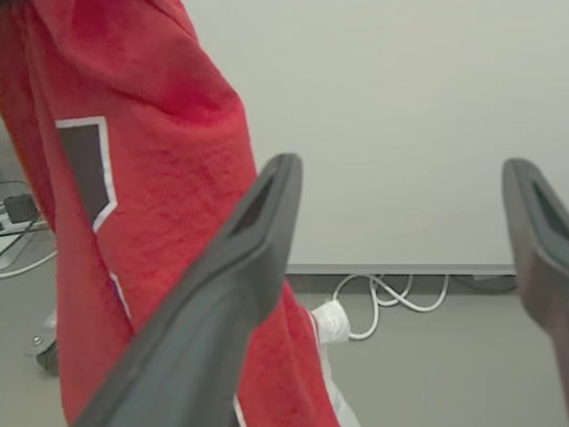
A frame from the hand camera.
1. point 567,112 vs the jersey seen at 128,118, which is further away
Point 567,112
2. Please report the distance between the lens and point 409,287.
88.6 cm
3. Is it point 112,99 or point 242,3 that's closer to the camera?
Point 112,99
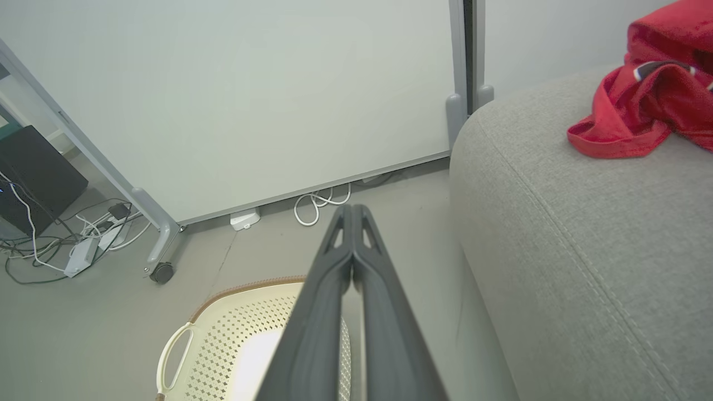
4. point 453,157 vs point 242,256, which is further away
Point 242,256
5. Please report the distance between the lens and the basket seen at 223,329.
53.2 cm
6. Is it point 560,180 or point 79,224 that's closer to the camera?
Point 560,180
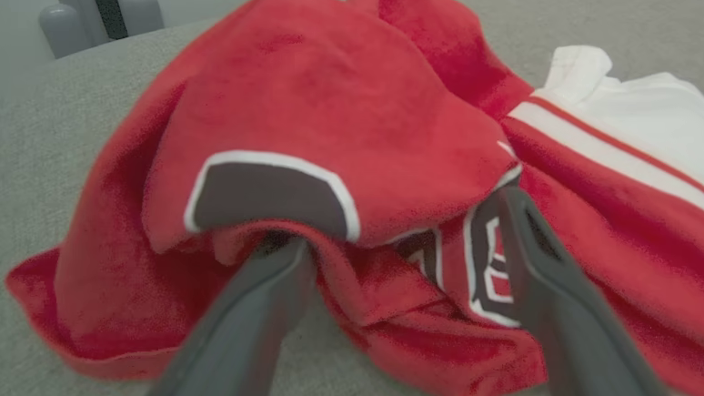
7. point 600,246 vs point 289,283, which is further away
Point 600,246
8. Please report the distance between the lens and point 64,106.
24.6 cm
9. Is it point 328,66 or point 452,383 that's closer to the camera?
Point 328,66
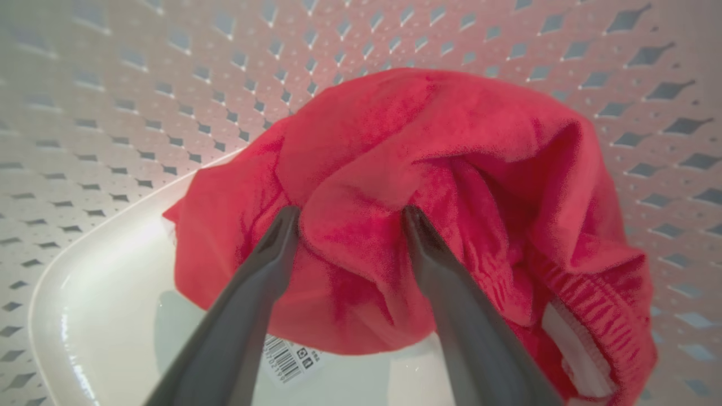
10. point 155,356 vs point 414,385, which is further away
Point 414,385
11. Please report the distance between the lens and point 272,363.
15.4 cm
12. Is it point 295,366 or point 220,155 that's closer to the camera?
Point 220,155
